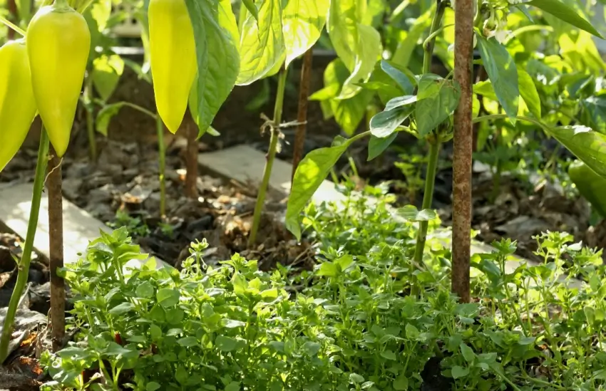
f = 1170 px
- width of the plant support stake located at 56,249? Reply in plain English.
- About 1.1 centimetres across.
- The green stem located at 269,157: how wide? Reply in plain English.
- Approximately 0.9 centimetres.
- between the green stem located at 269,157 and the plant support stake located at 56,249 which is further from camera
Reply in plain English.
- The green stem, by depth.
